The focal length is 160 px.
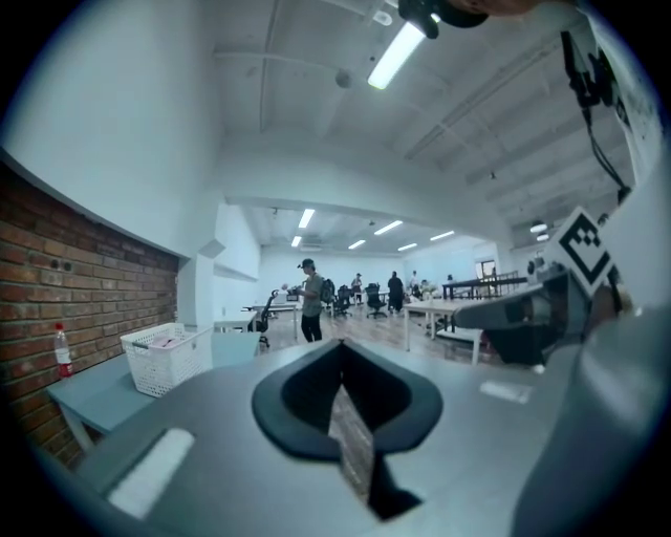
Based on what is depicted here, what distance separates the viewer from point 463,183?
3.39m

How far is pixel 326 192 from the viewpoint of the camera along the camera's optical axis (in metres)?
1.88

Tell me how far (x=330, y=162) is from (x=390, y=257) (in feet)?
13.98

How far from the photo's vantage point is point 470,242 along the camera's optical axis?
4667 mm

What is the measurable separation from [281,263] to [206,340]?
5045mm

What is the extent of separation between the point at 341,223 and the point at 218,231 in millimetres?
3638

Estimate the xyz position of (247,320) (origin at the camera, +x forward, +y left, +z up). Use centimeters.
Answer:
(171.5, 109.1, -69.7)

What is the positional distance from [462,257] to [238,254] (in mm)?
6856

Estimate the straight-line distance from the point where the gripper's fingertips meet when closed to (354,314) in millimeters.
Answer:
5622

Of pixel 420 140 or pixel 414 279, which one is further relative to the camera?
pixel 414 279

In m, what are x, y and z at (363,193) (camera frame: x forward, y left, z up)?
(2.084, -0.363, 0.980)

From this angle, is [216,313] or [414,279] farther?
[414,279]

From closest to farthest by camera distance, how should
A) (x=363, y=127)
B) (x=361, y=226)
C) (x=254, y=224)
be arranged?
(x=363, y=127), (x=254, y=224), (x=361, y=226)

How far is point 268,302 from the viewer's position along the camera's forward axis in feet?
9.65

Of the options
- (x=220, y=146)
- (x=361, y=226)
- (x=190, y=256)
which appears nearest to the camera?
(x=190, y=256)

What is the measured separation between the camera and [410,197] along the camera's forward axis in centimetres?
245.8

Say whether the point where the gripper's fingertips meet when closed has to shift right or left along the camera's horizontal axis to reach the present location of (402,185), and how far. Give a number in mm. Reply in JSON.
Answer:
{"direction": "right", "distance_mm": 1095}

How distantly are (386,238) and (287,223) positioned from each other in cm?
322.7

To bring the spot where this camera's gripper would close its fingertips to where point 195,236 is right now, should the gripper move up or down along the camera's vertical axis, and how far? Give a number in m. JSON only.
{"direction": "up", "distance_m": 0.309}

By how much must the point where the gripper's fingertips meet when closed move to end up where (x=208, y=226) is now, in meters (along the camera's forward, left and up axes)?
(1.140, 1.252, 0.414)

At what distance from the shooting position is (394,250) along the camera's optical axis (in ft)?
17.80

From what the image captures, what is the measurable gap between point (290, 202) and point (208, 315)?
5.142ft

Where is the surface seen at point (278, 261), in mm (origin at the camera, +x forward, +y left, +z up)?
(5357, 2078, 62)

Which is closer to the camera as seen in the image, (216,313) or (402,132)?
(216,313)

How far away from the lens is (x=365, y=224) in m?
4.68

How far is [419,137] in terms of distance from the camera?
2.08 meters

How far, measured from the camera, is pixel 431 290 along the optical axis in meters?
4.18
